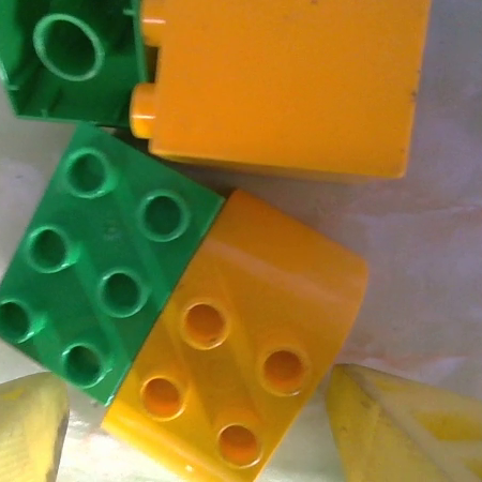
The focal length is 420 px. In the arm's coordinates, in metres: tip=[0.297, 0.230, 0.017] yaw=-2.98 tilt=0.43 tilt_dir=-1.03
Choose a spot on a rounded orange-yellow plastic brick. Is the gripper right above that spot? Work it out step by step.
Rounded orange-yellow plastic brick: at (241, 343)
Where the gripper would land: (198, 389)
Gap right in the image ≈ 0.011 m
Gap up in the image ≈ 0.015 m
Image right, in the arm's axes = (cos(yaw), sin(yaw)) = (cos(-2.98), sin(-2.98)) = (-0.987, -0.161)
Image up, in the arm's axes = (-sin(yaw), cos(yaw)) = (0.161, -0.987)
Move = gap right * image right + gap up * image up = 0.011 * (-0.987, -0.161) + 0.015 * (0.161, -0.987) = (-0.008, -0.017) m
Target = tip + move = (0.297, 0.230) + (-0.008, -0.017) = (0.289, 0.213) m
Length of the move = sqrt((-0.008)^2 + (-0.017)^2) = 0.019 m
Lined up (within 0.02 m)? 0.019 < 0.02, so yes
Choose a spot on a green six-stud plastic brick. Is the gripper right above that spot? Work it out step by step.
Green six-stud plastic brick: at (96, 284)
Where the gripper would land: (198, 389)
Gap right in the image ≈ -0.016 m
Gap up in the image ≈ 0.026 m
Image right, in the arm's axes = (cos(yaw), sin(yaw)) = (cos(-2.98), sin(-2.98)) = (-0.987, -0.161)
Image up, in the arm's axes = (-sin(yaw), cos(yaw)) = (0.161, -0.987)
Move = gap right * image right + gap up * image up = -0.016 * (-0.987, -0.161) + 0.026 * (0.161, -0.987) = (0.020, -0.023) m
Target = tip + move = (0.297, 0.230) + (0.020, -0.023) = (0.317, 0.207) m
Length of the move = sqrt(0.020^2 + (-0.023)^2) = 0.030 m
Lined up (within 0.02 m)? 0.030 >= 0.02, so no
